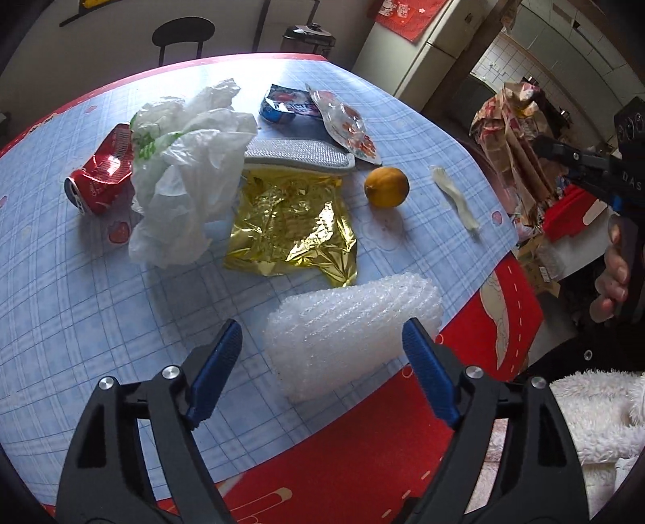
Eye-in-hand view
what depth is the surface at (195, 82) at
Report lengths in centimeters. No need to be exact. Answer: 31 cm
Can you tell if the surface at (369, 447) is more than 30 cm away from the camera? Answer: no
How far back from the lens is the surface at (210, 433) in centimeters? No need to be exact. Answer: 14 cm
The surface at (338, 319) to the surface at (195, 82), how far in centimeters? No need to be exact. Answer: 45 cm
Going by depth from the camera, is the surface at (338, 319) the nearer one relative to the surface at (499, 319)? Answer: yes
